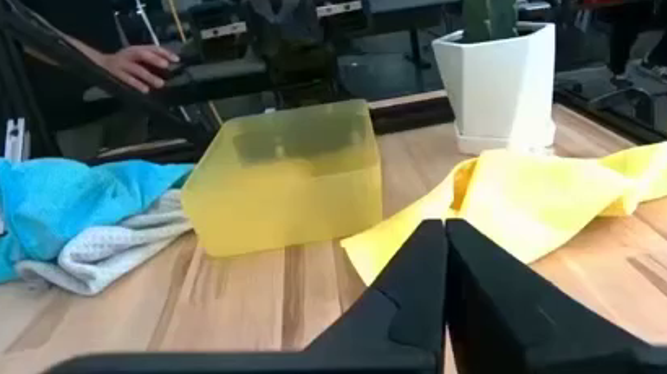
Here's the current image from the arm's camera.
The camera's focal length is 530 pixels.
Determine whether the spot at (88, 267) or the spot at (448, 277) is closer to the camera.
a. the spot at (448, 277) b. the spot at (88, 267)
Answer:
a. the spot at (448, 277)
Distance from camera: which is greater, the spot at (282, 114) or the spot at (187, 244)?
a. the spot at (187, 244) b. the spot at (282, 114)
Answer:
b. the spot at (282, 114)
How much distance separates the camera from the spot at (209, 313)?
a. 442 millimetres b. 269 millimetres c. 164 millimetres d. 100 millimetres
Answer:
a. 442 millimetres
Distance of the spot at (539, 329) relative to the spot at (88, 267)?
a. 503 millimetres b. 967 millimetres
Answer:
a. 503 millimetres
